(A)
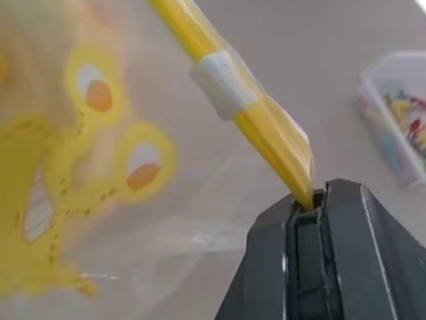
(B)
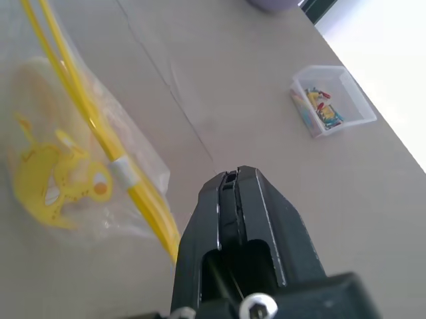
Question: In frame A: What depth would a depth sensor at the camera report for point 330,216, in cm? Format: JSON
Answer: {"result_cm": 7.3}

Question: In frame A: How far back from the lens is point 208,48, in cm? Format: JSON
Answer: {"result_cm": 8.3}

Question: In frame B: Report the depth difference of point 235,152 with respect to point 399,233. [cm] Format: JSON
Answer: {"result_cm": -9.3}

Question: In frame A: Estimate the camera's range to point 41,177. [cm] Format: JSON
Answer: {"result_cm": 15.2}

